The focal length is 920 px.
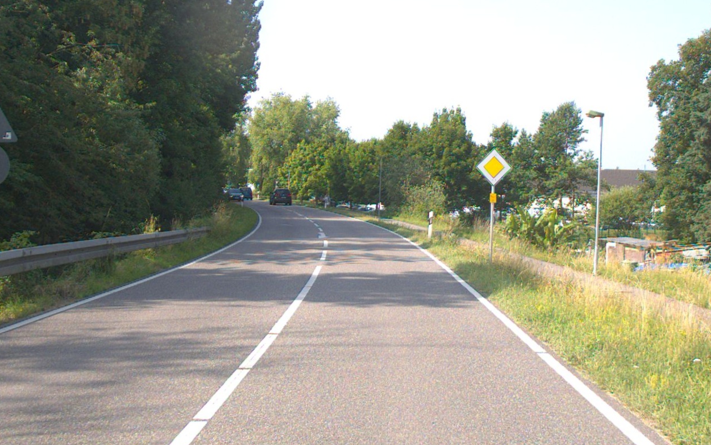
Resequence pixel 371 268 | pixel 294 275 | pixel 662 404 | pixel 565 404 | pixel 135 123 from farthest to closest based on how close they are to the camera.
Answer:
pixel 135 123, pixel 371 268, pixel 294 275, pixel 565 404, pixel 662 404

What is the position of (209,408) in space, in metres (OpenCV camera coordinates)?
(-1.10, 1.34, 7.01)

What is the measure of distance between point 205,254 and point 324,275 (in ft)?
24.0

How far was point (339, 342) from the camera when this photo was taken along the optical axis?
10.4m

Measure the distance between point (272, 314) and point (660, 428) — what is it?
7.11 metres

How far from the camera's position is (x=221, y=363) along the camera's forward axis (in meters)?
8.99

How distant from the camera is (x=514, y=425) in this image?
21.8 ft

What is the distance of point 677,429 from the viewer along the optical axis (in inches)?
252

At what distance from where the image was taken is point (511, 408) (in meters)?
7.20

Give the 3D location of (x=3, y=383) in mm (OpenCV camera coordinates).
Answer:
(-3023, 1312, 8032)

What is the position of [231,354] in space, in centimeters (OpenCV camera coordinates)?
(-127, 129, 953)

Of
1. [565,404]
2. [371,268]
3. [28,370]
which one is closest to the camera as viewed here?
[565,404]

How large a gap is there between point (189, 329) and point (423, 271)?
10.6 meters

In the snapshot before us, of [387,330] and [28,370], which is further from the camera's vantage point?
[387,330]

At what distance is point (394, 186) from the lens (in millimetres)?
75450

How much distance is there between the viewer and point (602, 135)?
2734cm

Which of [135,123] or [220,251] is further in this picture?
[135,123]

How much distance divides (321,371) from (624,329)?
4.19m

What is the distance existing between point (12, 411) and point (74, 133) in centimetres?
2288

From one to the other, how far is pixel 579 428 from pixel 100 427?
3420 mm

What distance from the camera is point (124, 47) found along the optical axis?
35.5m

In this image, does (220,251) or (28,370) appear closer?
(28,370)

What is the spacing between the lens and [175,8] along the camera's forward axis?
141 feet
